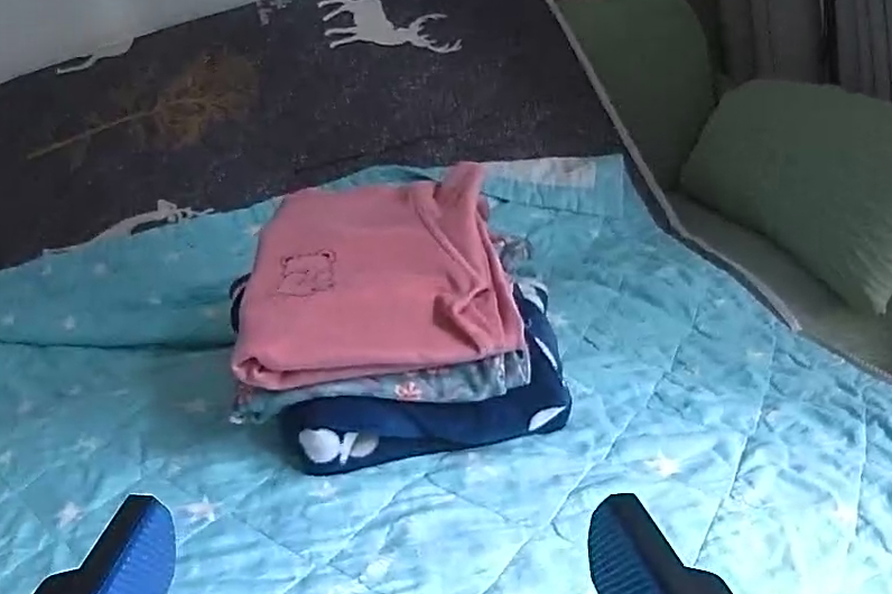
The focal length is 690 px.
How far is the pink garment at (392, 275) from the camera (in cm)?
47.8
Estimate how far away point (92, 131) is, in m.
1.161
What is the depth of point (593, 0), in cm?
122.2
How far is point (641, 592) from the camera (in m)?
0.094
